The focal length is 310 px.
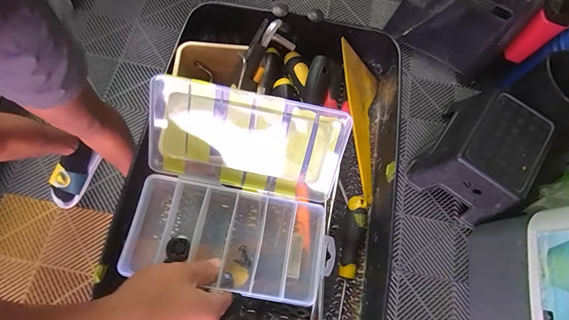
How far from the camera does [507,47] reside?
43.95 inches

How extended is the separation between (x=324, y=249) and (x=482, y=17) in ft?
3.772

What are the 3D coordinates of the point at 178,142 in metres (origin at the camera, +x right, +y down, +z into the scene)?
(-0.115, -0.019, 0.337)

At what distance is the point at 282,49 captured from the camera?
0.491 metres

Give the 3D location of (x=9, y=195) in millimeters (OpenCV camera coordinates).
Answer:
(-934, 122, 1054)

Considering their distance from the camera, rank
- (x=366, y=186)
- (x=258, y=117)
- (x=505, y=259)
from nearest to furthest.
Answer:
(x=258, y=117) < (x=366, y=186) < (x=505, y=259)

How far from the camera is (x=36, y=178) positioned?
1.088 m

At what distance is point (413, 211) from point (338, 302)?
2.758ft

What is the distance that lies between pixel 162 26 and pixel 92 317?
1.349m

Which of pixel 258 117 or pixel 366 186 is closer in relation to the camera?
pixel 258 117

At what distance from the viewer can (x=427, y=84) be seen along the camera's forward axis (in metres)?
1.297

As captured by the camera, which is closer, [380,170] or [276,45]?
[380,170]

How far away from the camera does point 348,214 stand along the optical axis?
41.2 centimetres

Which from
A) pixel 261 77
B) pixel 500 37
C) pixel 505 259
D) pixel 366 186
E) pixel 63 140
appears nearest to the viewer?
pixel 261 77

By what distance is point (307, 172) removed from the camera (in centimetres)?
34.4

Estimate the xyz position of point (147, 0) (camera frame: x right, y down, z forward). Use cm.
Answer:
(-59.5, -69.4, 135.4)

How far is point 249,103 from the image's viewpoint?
31.0 cm

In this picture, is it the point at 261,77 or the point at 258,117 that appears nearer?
the point at 258,117

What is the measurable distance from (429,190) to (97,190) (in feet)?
3.849

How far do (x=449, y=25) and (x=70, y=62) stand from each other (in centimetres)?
121.2

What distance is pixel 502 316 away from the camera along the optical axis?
942 millimetres

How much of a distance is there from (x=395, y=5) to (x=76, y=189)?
1484mm

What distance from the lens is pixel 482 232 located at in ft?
3.518
